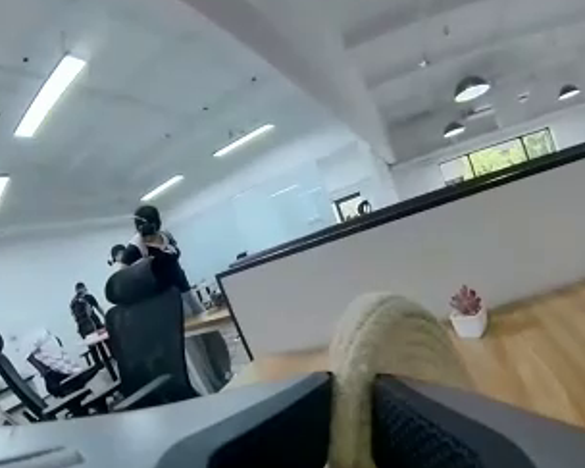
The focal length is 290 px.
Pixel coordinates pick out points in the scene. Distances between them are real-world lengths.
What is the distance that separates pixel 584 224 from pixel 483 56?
635.3 cm

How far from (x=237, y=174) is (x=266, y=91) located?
1.771 meters

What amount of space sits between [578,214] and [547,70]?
24.397ft

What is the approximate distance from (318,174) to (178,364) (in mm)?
4685

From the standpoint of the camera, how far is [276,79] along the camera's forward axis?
464.1 cm

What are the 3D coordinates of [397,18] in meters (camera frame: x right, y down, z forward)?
(1.394, -3.194, 3.510)

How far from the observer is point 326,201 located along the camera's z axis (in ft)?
17.691

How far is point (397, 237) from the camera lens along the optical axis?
0.561 meters

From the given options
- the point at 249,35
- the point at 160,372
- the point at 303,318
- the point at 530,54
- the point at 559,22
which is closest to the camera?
the point at 303,318

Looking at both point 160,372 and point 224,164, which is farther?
point 224,164

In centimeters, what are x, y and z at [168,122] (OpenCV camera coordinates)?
(-220.6, -191.8, 491.0)

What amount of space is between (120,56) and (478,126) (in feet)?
22.015

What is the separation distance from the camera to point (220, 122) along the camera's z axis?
5.575 metres

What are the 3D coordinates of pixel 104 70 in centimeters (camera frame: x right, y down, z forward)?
(-234.4, -193.8, 310.6)

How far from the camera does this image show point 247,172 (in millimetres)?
5902

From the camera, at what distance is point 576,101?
4.362 m

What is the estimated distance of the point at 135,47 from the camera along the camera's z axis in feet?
9.694

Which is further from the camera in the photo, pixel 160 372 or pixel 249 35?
pixel 249 35

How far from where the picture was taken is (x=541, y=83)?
460.5 centimetres

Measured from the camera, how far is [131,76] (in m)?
3.430

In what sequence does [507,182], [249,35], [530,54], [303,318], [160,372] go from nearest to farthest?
1. [507,182]
2. [303,318]
3. [160,372]
4. [249,35]
5. [530,54]

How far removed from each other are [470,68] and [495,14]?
5.190 feet
